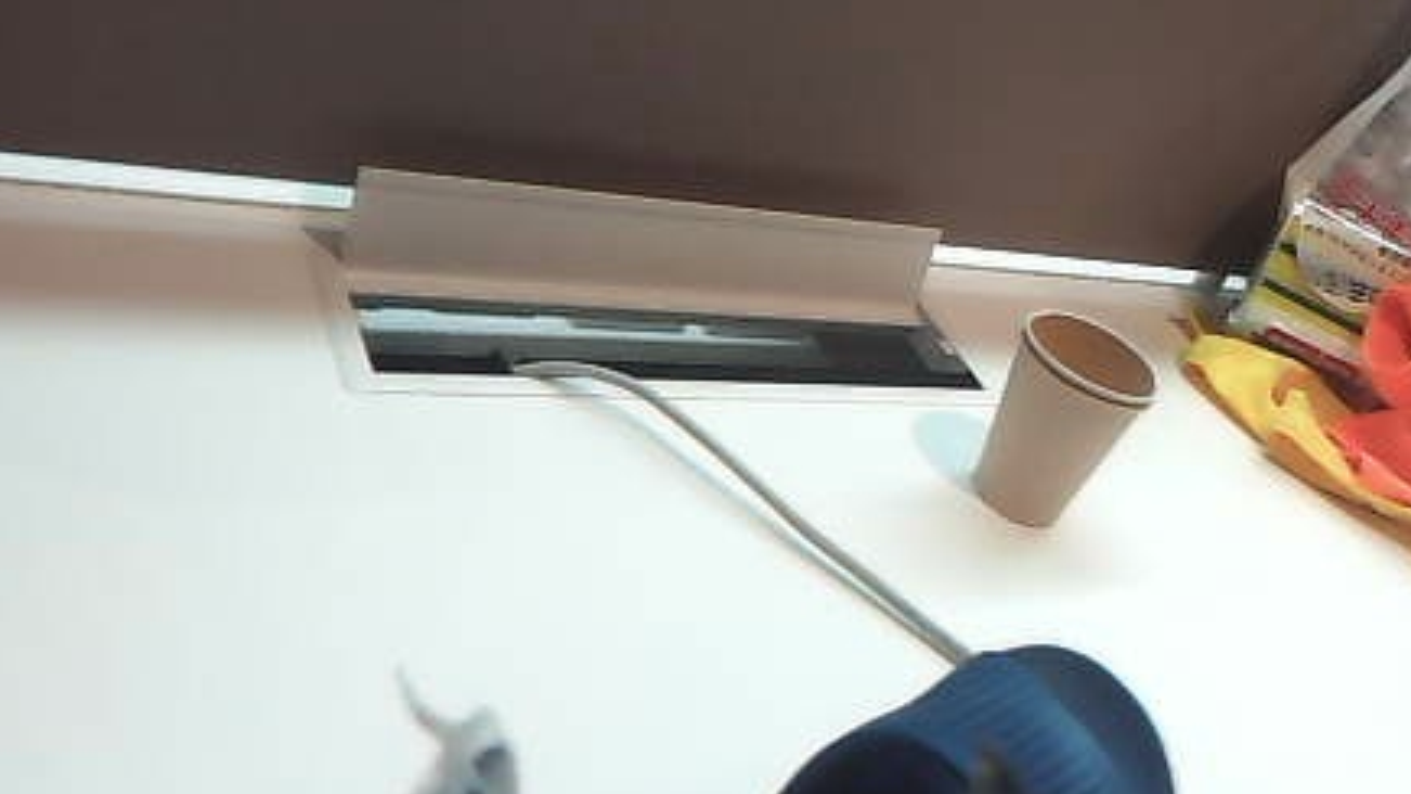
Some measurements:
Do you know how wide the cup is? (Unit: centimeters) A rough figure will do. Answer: 6 cm
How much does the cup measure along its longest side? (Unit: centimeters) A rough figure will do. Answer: 11 cm
